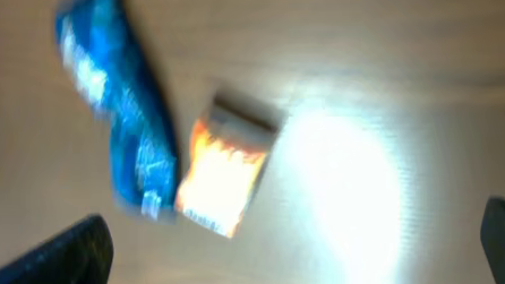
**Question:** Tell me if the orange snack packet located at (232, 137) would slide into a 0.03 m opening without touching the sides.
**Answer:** Nope

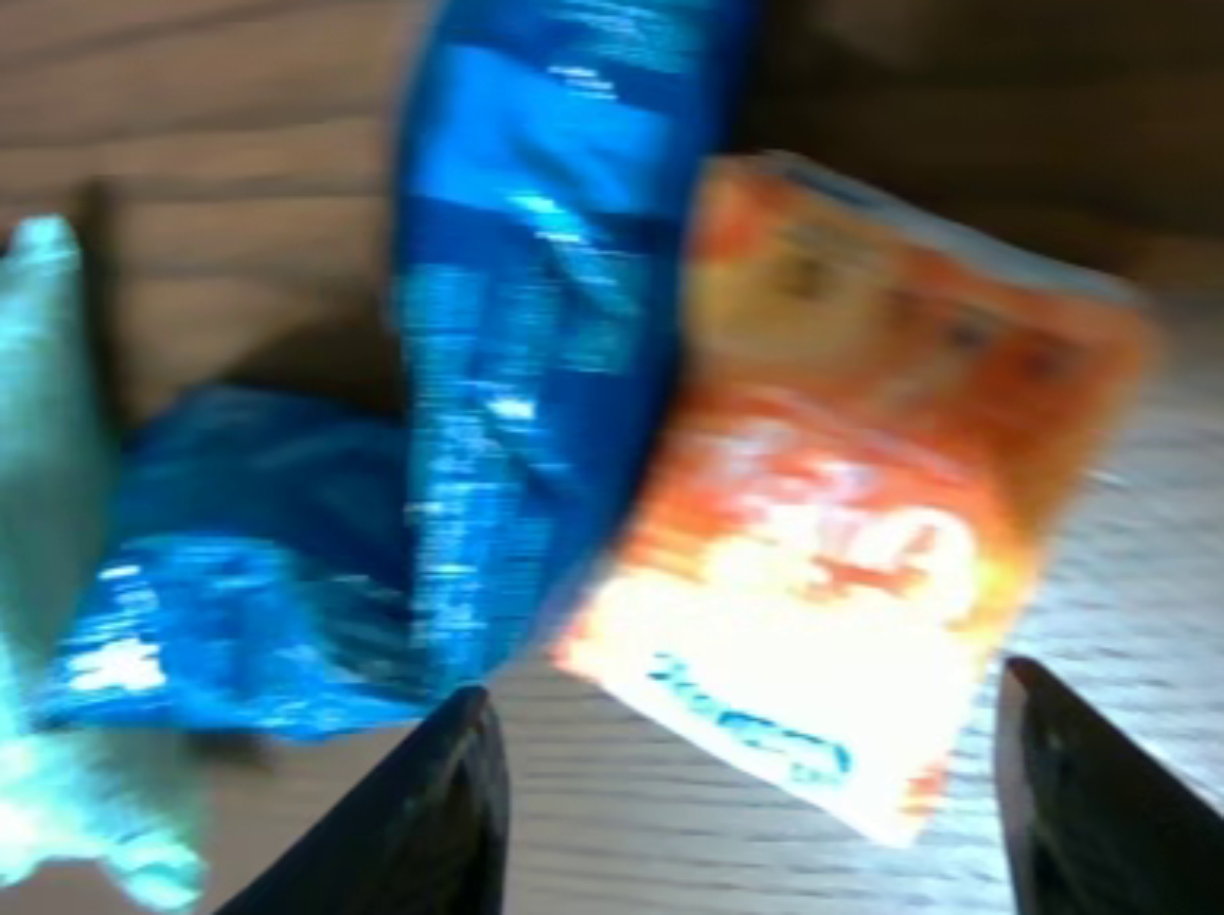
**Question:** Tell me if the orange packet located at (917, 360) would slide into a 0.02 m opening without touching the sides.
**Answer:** Nope

